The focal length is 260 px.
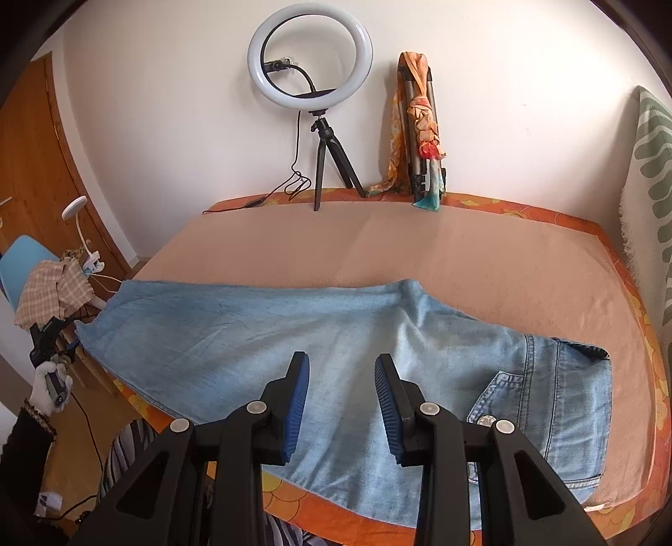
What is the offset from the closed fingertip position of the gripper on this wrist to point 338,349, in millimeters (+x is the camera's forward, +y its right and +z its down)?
(159, -1, 30)

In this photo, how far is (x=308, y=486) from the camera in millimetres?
182

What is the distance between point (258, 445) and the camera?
0.06 m

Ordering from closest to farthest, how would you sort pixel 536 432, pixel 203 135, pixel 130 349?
pixel 536 432 → pixel 130 349 → pixel 203 135

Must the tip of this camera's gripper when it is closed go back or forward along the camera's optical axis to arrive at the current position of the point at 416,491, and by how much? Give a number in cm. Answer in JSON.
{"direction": "forward", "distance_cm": 3.4}

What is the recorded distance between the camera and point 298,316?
33.2cm

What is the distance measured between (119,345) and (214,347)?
260 mm

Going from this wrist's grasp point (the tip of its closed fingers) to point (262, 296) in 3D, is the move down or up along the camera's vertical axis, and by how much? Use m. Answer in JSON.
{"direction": "up", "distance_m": 0.028}

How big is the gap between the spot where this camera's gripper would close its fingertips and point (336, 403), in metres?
0.14

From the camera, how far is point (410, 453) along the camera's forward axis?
0.210 feet

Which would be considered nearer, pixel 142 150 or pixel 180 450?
pixel 180 450

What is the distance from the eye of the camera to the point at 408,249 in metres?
0.40

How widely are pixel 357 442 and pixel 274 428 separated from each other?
173 mm

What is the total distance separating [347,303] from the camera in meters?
0.33

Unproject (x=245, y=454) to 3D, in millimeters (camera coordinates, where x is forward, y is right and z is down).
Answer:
(56, -25, 44)

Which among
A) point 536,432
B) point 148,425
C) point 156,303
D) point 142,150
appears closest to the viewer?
point 536,432

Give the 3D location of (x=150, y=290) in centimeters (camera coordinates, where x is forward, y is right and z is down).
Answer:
(46.9, -42.1, -0.1)

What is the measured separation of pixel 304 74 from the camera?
37.2 cm

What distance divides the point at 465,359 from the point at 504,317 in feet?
0.33

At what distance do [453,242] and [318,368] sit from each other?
29.6 centimetres

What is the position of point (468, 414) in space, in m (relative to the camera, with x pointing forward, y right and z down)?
(0.196, 0.120, 0.113)

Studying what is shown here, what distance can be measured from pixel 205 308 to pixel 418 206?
441 millimetres

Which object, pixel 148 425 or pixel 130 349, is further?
pixel 130 349

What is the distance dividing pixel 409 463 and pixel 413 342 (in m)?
0.21

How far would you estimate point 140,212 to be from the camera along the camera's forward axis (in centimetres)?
105.3

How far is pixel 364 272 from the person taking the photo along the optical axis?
0.38m

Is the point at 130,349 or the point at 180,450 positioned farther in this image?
the point at 130,349
